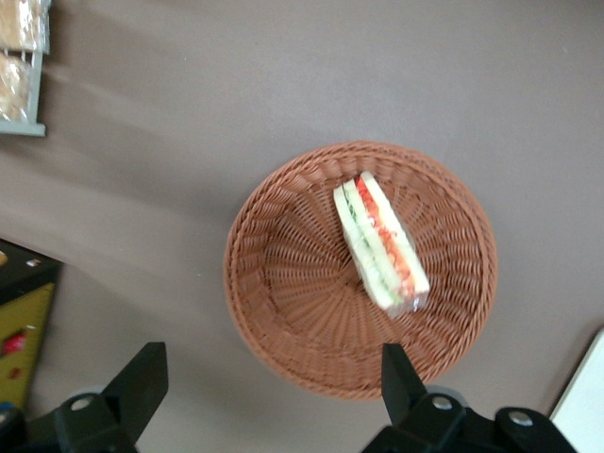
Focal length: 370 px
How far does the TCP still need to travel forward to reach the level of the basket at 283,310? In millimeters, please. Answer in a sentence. Along the tool axis, the basket at 283,310 sits beyond the tool tip by 277mm.
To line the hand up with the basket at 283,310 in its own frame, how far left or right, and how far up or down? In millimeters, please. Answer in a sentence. Aligning the claw with the basket at 283,310 in the gripper frame takes 12mm left and 93mm down.
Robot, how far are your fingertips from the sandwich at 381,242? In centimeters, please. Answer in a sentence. The straight-line distance between the gripper tips and the sandwich at 381,242 is 20.5cm.
